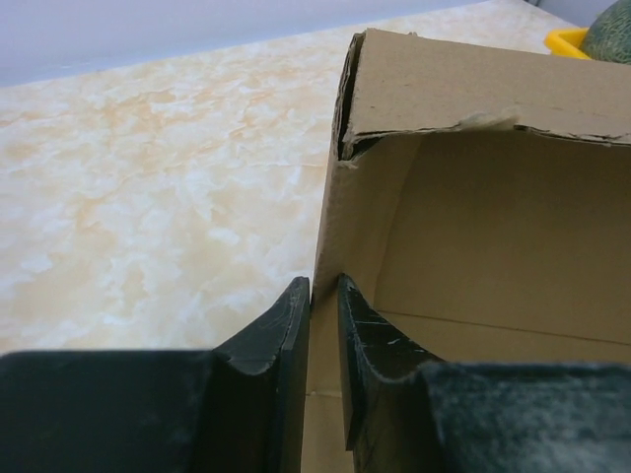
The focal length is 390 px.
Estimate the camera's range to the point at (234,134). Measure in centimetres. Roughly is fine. Roughly 37 cm
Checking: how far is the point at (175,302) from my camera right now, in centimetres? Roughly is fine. Roughly 26 cm
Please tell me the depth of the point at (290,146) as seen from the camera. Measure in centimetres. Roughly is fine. Roughly 37 cm
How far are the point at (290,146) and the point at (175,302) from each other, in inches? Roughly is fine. Roughly 7 in
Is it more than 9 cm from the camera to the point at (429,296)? Yep
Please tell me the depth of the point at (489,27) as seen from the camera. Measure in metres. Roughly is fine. Roughly 0.58 m
